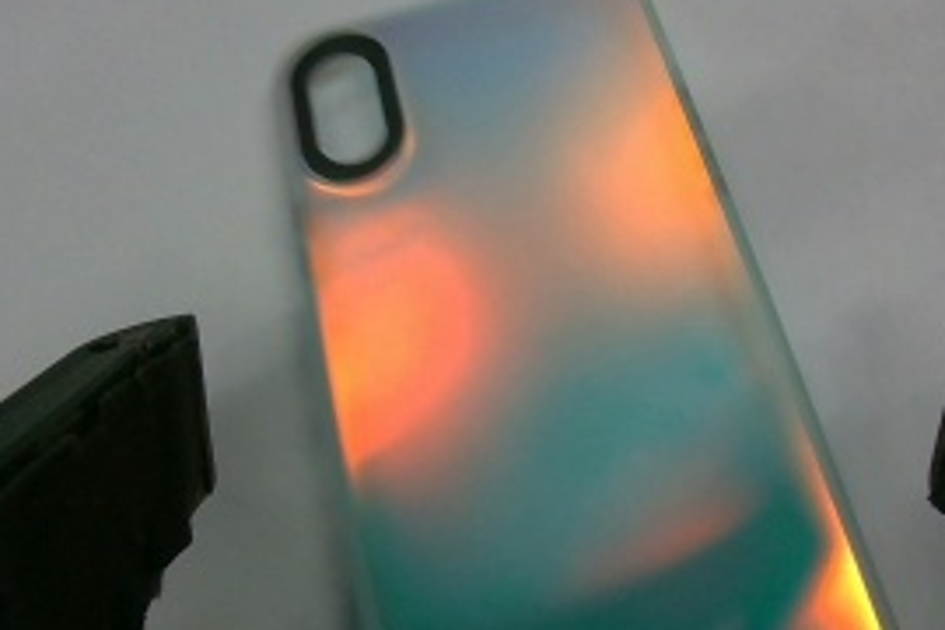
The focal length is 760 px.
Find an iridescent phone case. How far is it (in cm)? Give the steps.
Position in the image: (582, 411)
Endpoints: (316, 459), (786, 344)
Size in the image = √((786 - 316)² + (459 - 344)²) = 484 px
True size ≈ 8.2 cm
Distance from the camera = focal length · true size / size in the image = 760 · 8.2 / 484 = 12.9 cm
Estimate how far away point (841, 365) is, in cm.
12.8
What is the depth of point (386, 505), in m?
0.125
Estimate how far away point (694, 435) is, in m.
0.125
